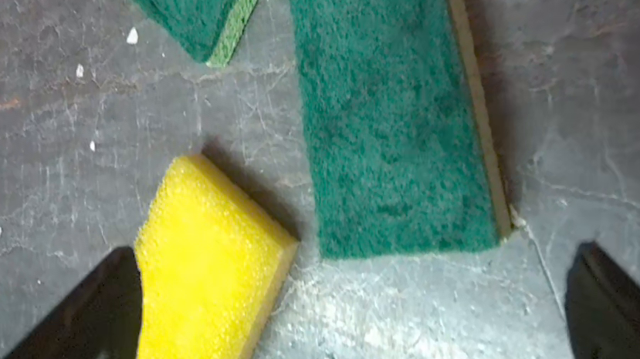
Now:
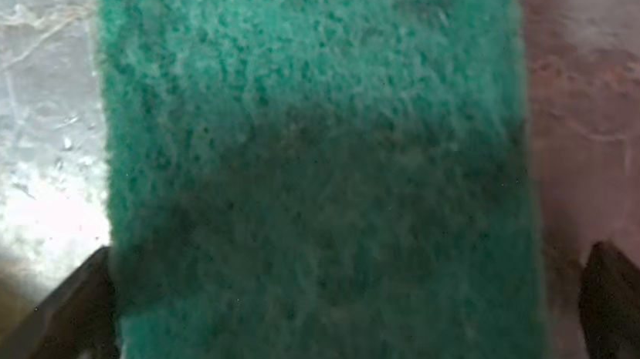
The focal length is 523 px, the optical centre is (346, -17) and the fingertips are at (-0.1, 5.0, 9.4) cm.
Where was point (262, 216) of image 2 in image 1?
[358, 128]
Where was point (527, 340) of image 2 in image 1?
[470, 174]
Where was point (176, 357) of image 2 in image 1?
[329, 192]
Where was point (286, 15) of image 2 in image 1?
[359, 42]
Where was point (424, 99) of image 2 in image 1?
[415, 68]
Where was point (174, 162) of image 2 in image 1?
[324, 109]
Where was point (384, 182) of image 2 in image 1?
[403, 107]
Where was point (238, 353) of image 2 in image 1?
[353, 188]
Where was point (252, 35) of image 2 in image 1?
[348, 52]
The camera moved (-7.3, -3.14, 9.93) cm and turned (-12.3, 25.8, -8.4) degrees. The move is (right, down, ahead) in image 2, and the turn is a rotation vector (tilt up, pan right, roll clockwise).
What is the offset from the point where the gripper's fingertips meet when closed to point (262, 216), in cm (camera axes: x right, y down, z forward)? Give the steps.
Same point in image 1: (358, 128)
Lens distortion: small
With the camera's turn undone = (358, 128) rotated by (12.3, -25.8, 8.4) degrees = (97, 1)
Disparity in y = 1 - 216 = -215 px
Pixels from centre = 1 - (-17) = 18 px
Depth = (focal length * move down - pixels from centre * move ahead) / disparity = (523 * (-3.14) - 18 * 9.93) / (-215) = (-1642.22 - 178.74) / (-215) = -1820.96 / (-215) = 8.5 cm
Right of the camera ≈ -1.4 cm
Down from the camera ≈ 3.5 cm
From the fingertips = (right, down, depth) - fingertips = (-1.4, 3.5, 8.5) - (-0.1, 5.0, 9.4) = (-1.3, -1.5, -0.9) cm
Would the fingertips close on that exact spot? maybe
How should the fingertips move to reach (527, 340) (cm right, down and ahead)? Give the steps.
Same point in image 1: (470, 174)
Lens distortion: small
With the camera's turn undone = (470, 174) rotated by (12.3, -25.8, 8.4) degrees = (210, 52)
Disparity in x = 210 - 527 = -317 px
Pixels from centre = 210 - 346 = -136 px
Depth = (focal length * move right - pixels from centre * move ahead) / disparity = (523 * (-7.3) - (-136) * 9.93) / (-317) = (-3817.9 - (-1350.48)) / (-317) = -2467.42 / (-317) = 7.8 cm
Right of the camera ≈ 2.7 cm
Down from the camera ≈ 5.0 cm
From the fingertips = (right, down, depth) - fingertips = (2.7, 5.0, 7.8) - (-0.1, 5.0, 9.4) = (2.8, 0.0, -1.6) cm
Would the fingertips close on that exact spot? maybe
